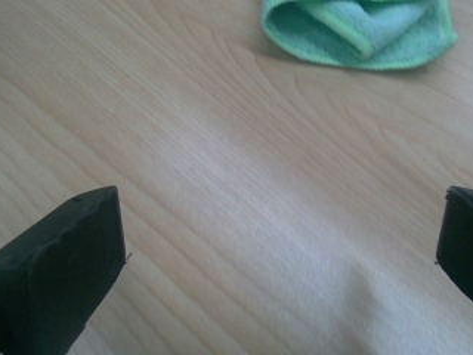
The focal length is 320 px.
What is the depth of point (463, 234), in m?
0.076
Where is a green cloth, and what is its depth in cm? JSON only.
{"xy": [374, 34], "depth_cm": 17.0}
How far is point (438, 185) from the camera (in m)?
0.151
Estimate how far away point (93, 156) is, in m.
0.165
